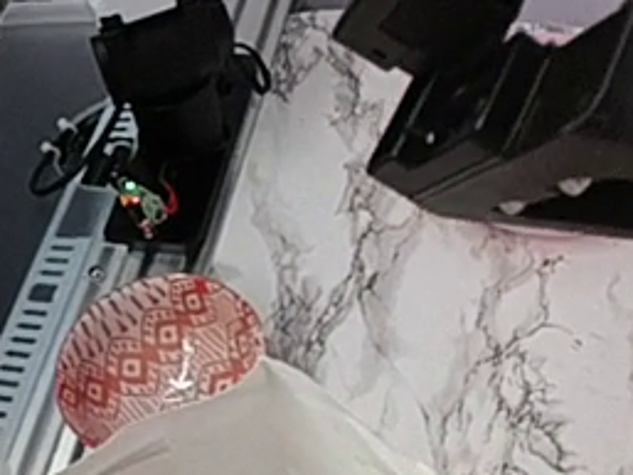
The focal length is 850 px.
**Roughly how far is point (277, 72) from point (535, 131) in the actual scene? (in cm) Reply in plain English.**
Best guess: 57.1 centimeters.

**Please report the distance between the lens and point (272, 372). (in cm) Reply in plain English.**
Roughly 19.4 centimeters from the viewpoint.

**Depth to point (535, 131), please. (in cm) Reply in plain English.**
Around 11.8 centimeters.

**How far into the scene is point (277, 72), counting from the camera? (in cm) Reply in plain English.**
67.3 centimeters, roughly.

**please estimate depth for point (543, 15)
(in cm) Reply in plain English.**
Estimated at 72.7 centimeters.

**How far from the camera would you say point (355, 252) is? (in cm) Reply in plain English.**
Its depth is about 54.9 centimeters.

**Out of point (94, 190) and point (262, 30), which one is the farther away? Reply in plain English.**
Point (262, 30) is the farther one.

